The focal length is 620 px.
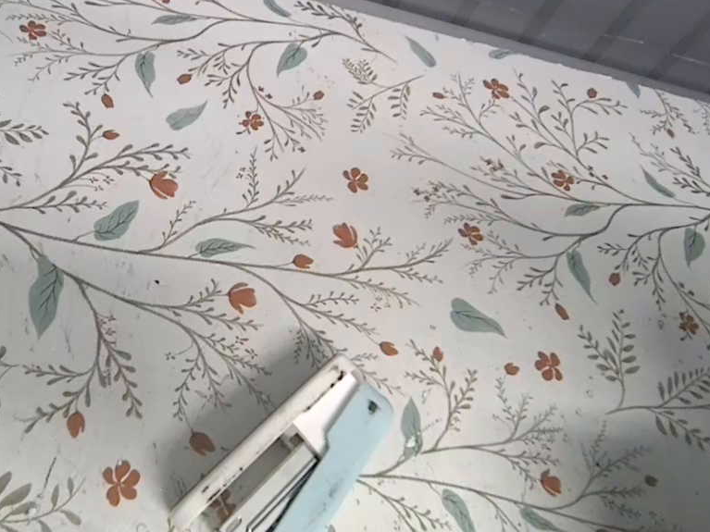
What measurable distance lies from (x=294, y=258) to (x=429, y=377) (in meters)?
0.09

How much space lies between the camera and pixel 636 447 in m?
0.37

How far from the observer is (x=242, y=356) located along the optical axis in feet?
0.99

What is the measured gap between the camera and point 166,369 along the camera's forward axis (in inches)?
11.16

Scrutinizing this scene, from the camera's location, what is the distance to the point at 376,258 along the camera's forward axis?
1.192 feet

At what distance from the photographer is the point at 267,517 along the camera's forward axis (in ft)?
0.81

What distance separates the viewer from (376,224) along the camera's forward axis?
0.38 meters

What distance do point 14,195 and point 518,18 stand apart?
407 mm

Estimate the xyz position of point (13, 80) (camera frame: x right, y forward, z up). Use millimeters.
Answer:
(-195, 323, 100)

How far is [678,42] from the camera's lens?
560mm

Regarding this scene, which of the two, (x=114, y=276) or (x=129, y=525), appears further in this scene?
(x=114, y=276)

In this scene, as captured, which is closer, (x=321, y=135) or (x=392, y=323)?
(x=392, y=323)

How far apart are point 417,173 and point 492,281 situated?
76 mm

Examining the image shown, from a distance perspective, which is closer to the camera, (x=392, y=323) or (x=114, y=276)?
(x=114, y=276)

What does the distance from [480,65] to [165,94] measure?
0.23m

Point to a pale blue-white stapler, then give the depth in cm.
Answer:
(289, 488), 25.6 cm

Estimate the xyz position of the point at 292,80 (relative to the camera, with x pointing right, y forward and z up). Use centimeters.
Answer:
(-4.3, 40.4, 11.1)

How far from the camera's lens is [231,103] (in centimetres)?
37.7
